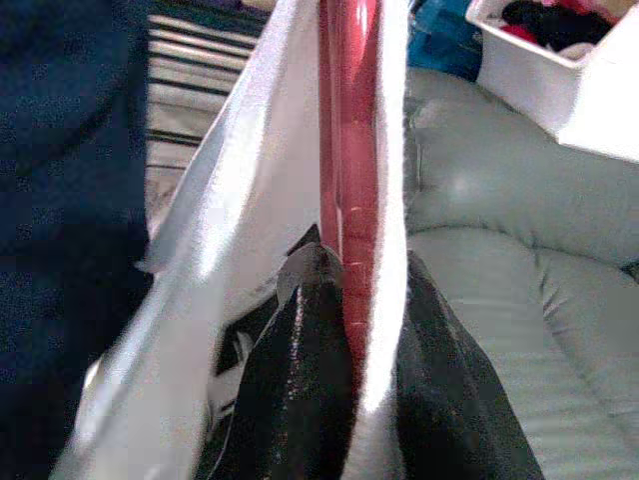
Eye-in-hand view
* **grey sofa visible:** yes
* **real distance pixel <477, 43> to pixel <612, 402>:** 75.7cm
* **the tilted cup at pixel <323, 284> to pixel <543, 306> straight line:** can't see any tilted cup
